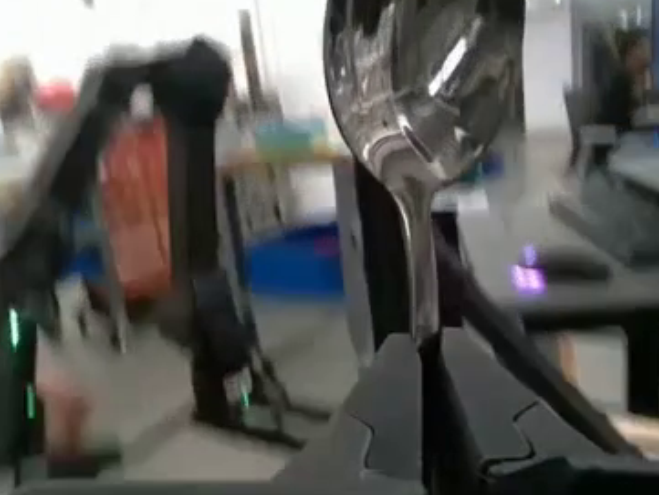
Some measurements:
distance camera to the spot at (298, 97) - 4.161 meters
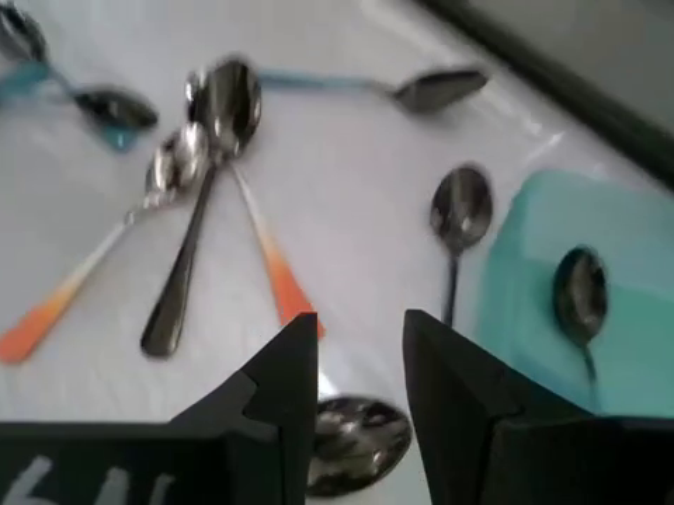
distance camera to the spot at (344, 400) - 0.211 meters
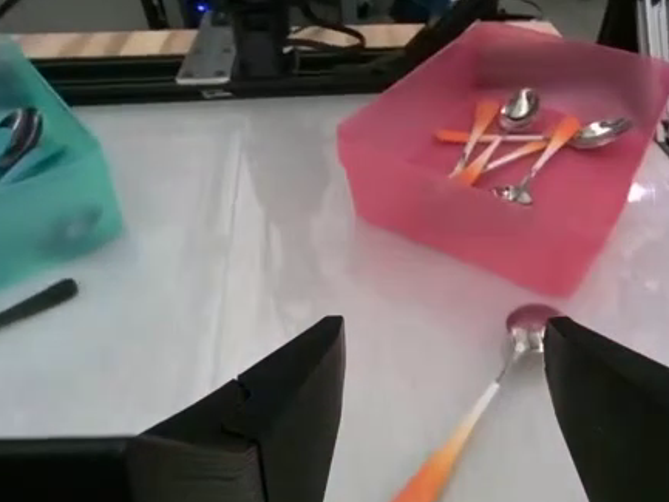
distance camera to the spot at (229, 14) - 0.468 meters
